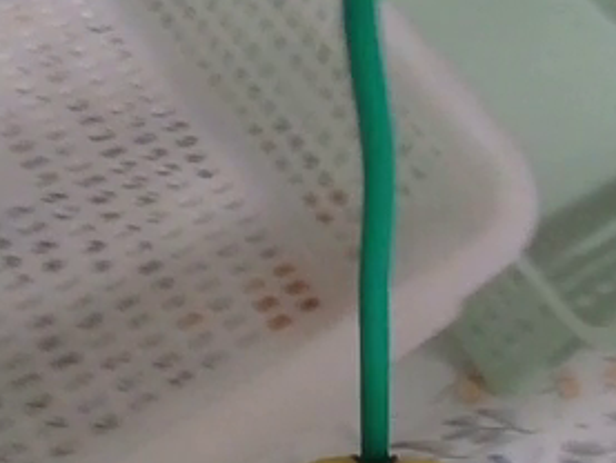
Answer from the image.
Input: I'd like the distance from the camera to pixel (x=112, y=134). I need it in meters. Round it. Answer in JSON.
Output: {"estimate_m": 0.39}
Input: At what distance from the camera does pixel (x=30, y=136) appear (meters)? Round it. Answer in JSON.
Output: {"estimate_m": 0.38}
Input: does the camera sit more than 0.9m from pixel (x=452, y=18)
Answer in JSON.
Output: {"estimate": false}
Input: Camera-to-pixel (x=445, y=294) range (meters)? Round it. Answer in JSON.
Output: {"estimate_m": 0.27}
